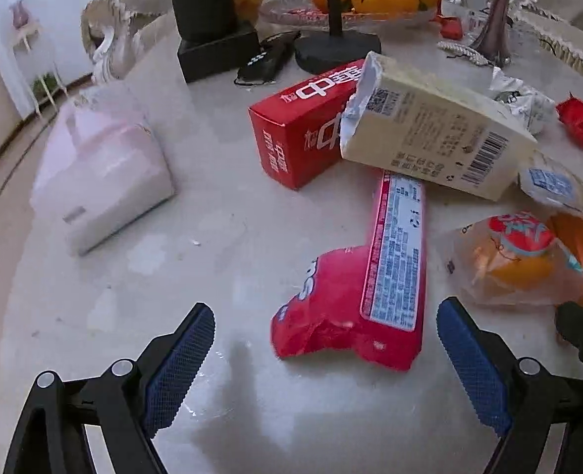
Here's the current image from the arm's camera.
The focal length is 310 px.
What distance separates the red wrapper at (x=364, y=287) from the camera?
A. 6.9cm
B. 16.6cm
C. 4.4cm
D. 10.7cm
D.
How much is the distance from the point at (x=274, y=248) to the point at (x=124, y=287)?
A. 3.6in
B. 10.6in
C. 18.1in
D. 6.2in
A.
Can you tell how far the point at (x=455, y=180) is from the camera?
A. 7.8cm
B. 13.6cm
B.
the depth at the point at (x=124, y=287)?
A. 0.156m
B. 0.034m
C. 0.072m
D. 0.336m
A.
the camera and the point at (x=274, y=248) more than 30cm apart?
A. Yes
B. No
B.
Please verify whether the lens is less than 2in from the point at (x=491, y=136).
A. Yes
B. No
B.
